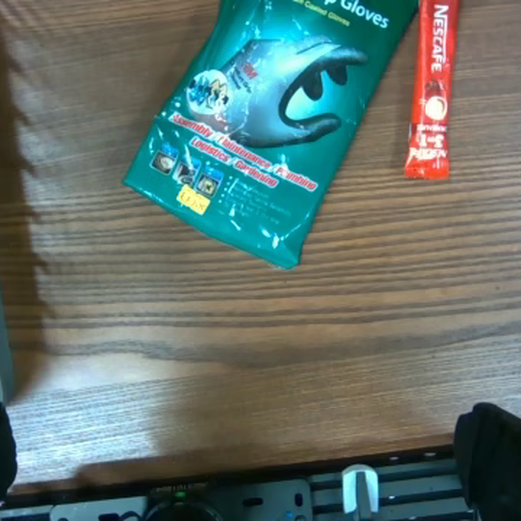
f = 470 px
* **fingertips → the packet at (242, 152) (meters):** 0.264
